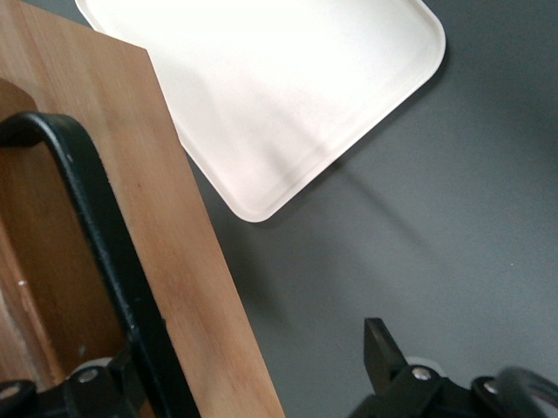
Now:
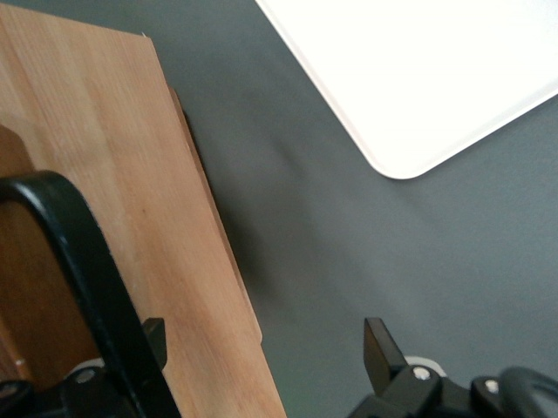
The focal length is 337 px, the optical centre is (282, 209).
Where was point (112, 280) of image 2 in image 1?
on the gripper
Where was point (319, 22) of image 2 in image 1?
[185, 104]
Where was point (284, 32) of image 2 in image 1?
hidden
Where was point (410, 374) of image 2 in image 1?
on the gripper
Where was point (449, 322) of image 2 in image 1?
[316, 345]
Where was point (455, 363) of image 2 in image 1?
[328, 384]
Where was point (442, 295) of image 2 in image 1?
[306, 321]
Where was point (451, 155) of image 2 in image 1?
[289, 201]
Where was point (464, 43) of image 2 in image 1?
[283, 116]
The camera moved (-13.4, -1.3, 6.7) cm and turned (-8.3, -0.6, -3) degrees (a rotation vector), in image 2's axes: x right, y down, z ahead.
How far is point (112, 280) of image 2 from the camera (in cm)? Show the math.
Match in image 1: it moves with the camera, so can't triangulate
Estimated depth: about 9.9 cm
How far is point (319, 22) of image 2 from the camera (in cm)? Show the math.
Match in image 1: (185, 104)
Lens distortion: small
Without the rotation = (185, 104) rotated by (8.3, 0.6, 3) degrees = (190, 43)
Shift in x = 190 - 319 = -129 px
Pixels from centre = 190 - 282 = -92 px
Depth = (focal length * move right - pixels from centre * move ahead) / shift = (337 * (-13.4) - (-92) * 6.7) / (-129) = (-4515.8 - (-616.4)) / (-129) = -3899.4 / (-129) = 30.2 cm
